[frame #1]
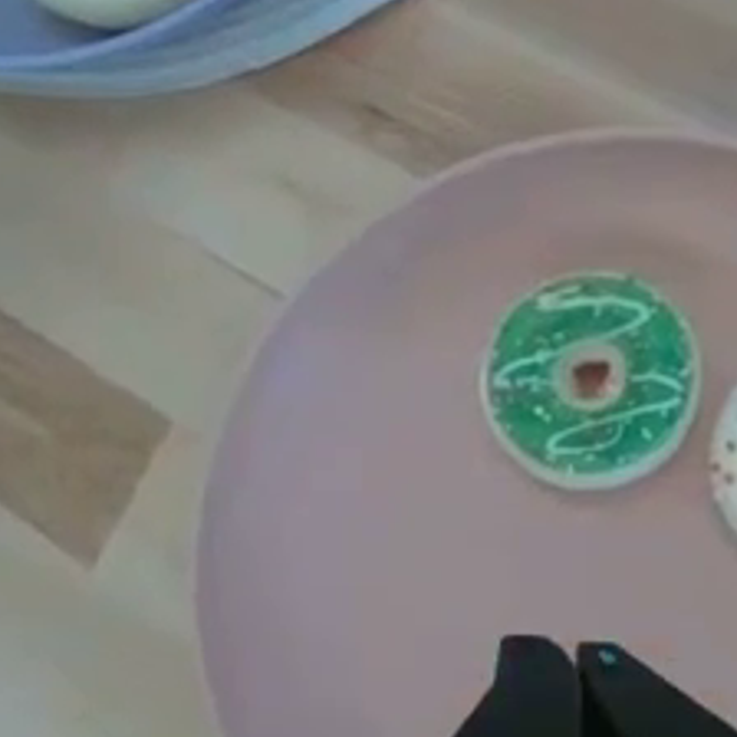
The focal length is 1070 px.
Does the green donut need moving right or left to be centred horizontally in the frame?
left
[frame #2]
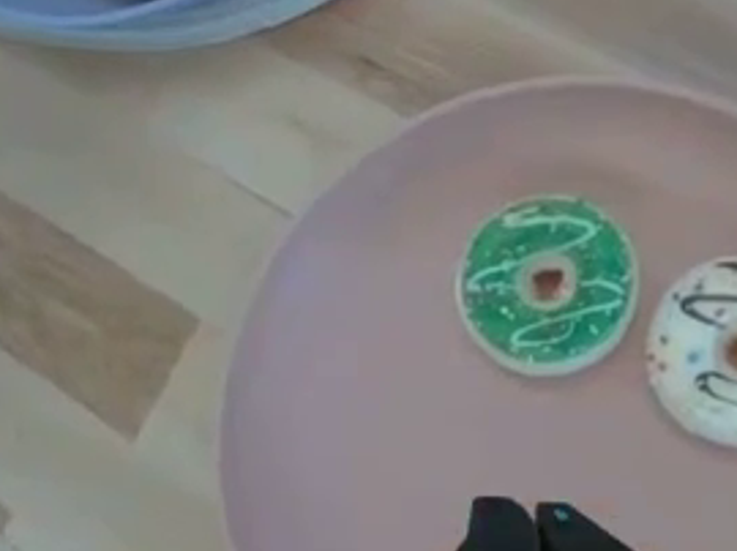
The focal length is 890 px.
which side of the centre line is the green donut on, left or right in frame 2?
right
